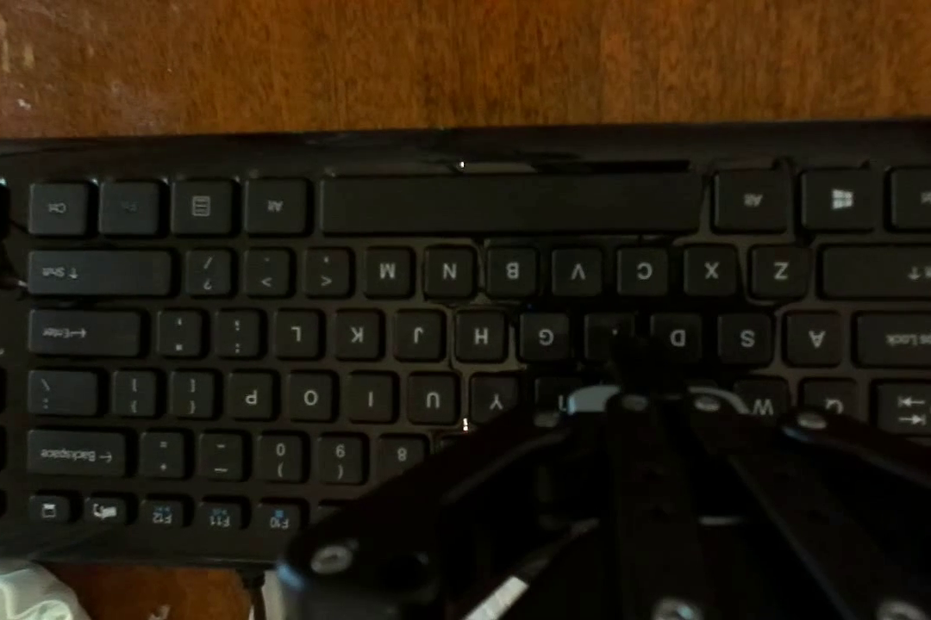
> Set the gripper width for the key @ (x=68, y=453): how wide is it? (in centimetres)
1.4 centimetres
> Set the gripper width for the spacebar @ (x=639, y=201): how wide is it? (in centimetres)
1.7 centimetres
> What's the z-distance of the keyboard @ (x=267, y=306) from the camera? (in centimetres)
19.6 centimetres
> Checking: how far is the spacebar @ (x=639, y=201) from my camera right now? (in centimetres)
18.1 centimetres
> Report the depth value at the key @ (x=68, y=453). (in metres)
0.199 metres
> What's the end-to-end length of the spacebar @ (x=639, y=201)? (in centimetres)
11.2 centimetres
